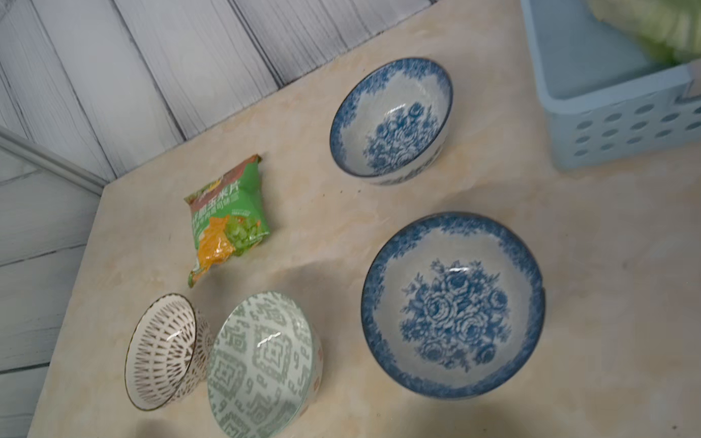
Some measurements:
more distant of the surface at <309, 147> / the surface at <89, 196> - the surface at <89, 196>
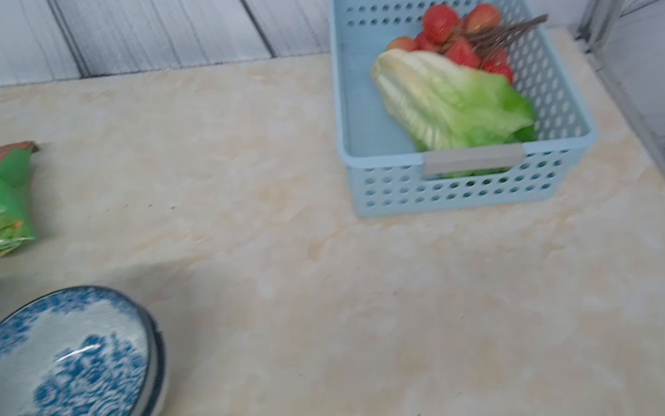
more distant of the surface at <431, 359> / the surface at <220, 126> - the surface at <220, 126>
